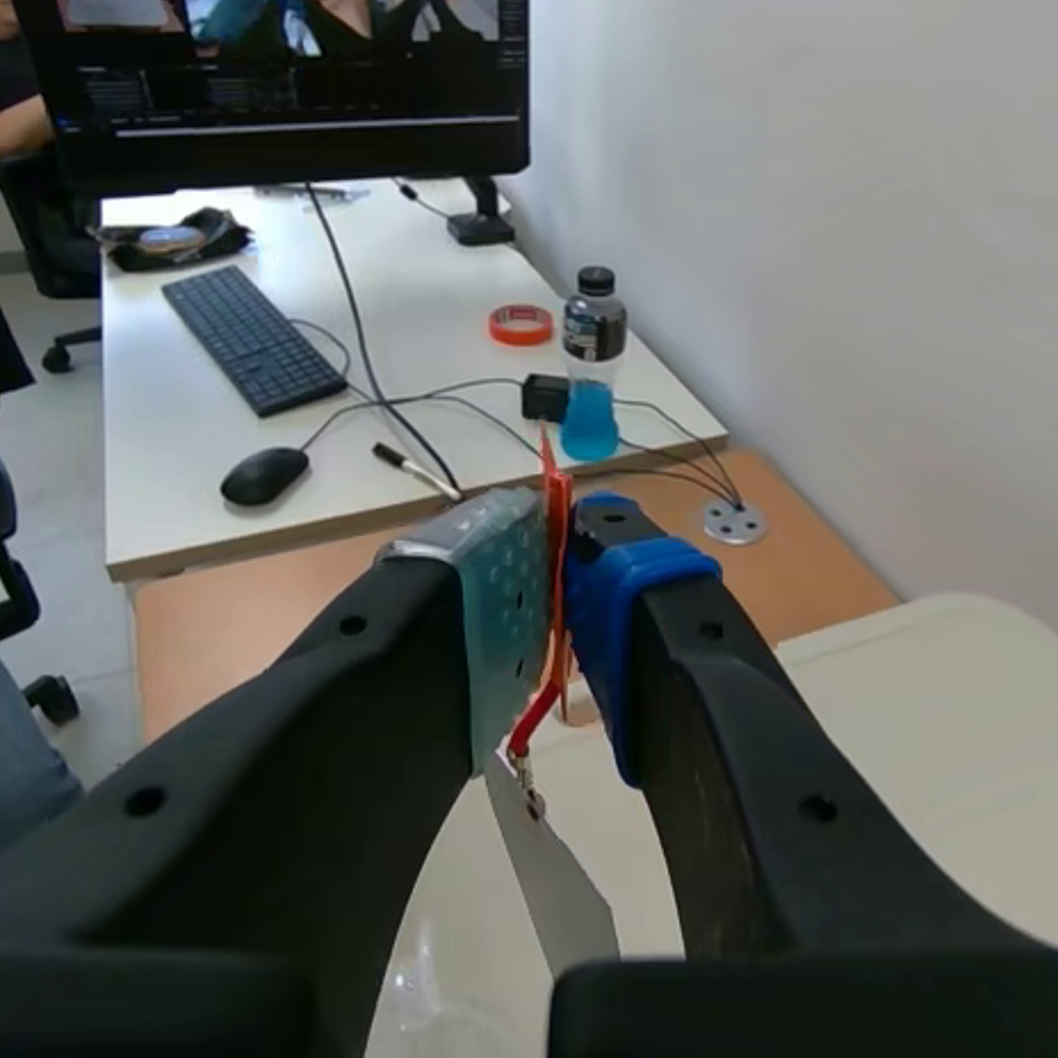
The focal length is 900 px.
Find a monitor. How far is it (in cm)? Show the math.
Position in the image: (279, 67)
Endpoints: (39, 82), (527, 82)
Size in pixels = 527 − 39 = 488 px
Actual size ≈ 59.4 cm
Depth = focal length × actual size ÷ size in pixels = 900 × 59.4 ÷ 488 = 109.5 cm
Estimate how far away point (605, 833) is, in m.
0.442
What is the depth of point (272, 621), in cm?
82.2
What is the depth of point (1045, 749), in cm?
50.3
